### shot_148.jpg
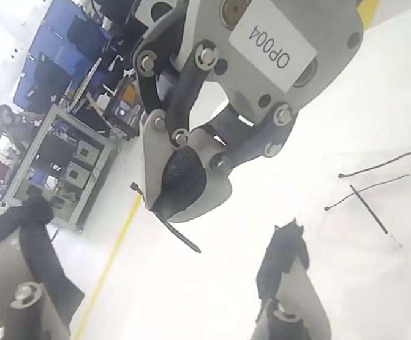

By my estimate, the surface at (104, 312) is 180.0 cm from the camera.
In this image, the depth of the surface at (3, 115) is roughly 307.1 cm.
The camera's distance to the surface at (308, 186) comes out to 41.1 cm.
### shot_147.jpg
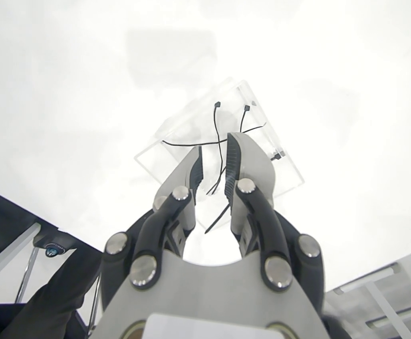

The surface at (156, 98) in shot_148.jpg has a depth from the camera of 13.9 cm.
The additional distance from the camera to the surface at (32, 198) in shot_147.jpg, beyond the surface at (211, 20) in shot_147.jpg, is 9.3 cm.
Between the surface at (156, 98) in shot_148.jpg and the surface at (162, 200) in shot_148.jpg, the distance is 5.2 cm.
